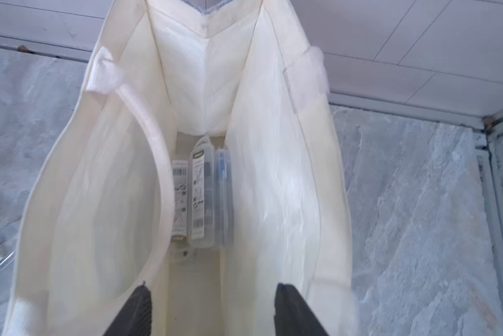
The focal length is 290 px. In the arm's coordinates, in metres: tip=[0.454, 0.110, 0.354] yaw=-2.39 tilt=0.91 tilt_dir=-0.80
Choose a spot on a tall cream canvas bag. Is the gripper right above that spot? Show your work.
Tall cream canvas bag: pixel (220, 71)
Spot straight below the gripper: (219, 285)
Error right in the image ≈ 0.000 m
Error up in the image ≈ 0.192 m
Image right, in the arm's axes = (cos(yaw), sin(yaw)) = (cos(-2.39), sin(-2.39)) = (-0.731, -0.683)
Image up, in the arm's axes = (-sin(yaw), cos(yaw)) = (0.683, -0.731)
Move = error right · image right + error up · image up = 0.000 · (-0.731, -0.683) + 0.192 · (0.683, -0.731) = (0.131, -0.140) m
New position = tip + move = (0.454, 0.110) + (0.131, -0.140) = (0.585, -0.030) m
Length of the move = √(0.131² + (-0.140)²) = 0.192 m
Lined up (within 0.02 m)? 0.192 ≥ 0.02, so no
